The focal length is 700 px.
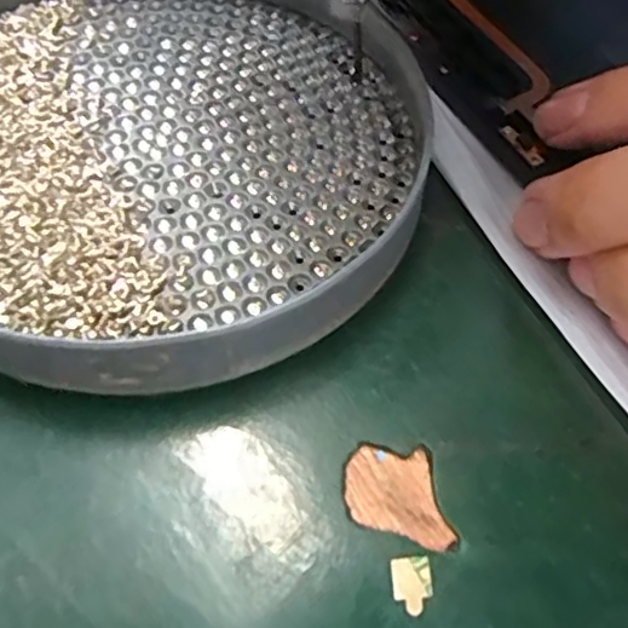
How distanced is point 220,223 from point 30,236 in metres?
0.04

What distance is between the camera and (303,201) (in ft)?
0.48

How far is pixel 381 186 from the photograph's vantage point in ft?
0.49

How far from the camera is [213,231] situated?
0.466 ft

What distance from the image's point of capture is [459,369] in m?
0.13

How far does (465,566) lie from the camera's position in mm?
115

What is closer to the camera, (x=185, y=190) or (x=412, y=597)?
(x=412, y=597)

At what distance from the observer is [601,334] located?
0.13 meters

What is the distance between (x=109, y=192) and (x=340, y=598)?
9.0 cm

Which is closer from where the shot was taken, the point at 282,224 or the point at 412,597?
the point at 412,597

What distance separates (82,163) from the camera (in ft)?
0.49

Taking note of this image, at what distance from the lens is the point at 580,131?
0.15m

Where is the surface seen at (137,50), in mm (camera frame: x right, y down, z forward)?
(-42, -64, 172)

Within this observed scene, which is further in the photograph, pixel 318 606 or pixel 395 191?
pixel 395 191

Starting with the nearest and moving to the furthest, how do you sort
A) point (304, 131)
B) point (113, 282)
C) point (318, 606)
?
point (318, 606) < point (113, 282) < point (304, 131)

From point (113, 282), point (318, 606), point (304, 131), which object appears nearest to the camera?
point (318, 606)

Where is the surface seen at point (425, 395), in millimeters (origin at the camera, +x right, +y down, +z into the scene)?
(21, 15, 130)

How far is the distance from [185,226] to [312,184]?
0.03m

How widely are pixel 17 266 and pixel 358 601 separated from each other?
0.275 feet

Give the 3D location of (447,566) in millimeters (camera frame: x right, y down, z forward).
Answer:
(22, 42, 115)

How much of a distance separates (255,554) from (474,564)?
0.04 metres

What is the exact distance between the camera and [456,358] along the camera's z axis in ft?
0.44

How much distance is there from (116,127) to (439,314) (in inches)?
3.22
